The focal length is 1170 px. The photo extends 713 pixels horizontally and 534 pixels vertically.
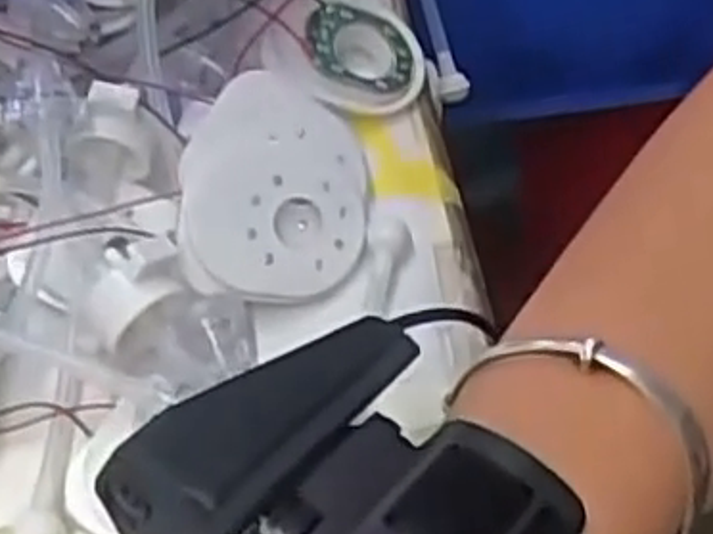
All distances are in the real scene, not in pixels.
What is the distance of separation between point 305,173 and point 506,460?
156 mm

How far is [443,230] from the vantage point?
14.63 inches

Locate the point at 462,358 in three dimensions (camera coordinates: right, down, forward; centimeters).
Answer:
(3.2, 2.7, 34.7)

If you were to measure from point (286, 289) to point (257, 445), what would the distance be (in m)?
0.125

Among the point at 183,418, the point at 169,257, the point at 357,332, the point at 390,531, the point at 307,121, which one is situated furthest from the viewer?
the point at 307,121

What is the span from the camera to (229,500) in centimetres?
22.0

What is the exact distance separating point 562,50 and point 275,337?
0.381 metres

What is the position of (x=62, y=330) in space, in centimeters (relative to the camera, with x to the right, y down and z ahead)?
(-9.0, 1.9, 36.5)

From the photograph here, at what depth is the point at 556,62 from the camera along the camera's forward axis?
0.683 meters

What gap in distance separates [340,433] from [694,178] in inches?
4.60

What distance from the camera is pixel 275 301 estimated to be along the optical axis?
35.2 cm

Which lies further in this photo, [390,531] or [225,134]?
[225,134]

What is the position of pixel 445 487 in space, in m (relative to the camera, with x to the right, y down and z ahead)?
(0.016, 0.040, 0.214)

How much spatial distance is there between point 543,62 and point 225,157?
378 millimetres

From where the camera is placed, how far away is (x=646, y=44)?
2.236 ft

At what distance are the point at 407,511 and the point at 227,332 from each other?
0.142 metres

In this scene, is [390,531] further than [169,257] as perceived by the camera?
No

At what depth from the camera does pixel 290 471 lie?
22.7 cm

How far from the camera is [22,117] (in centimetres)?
34.4

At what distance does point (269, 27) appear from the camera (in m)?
0.382

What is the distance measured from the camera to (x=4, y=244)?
0.367m

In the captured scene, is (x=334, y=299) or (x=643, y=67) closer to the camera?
(x=334, y=299)

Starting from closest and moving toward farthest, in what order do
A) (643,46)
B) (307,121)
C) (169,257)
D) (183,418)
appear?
(183,418) → (169,257) → (307,121) → (643,46)
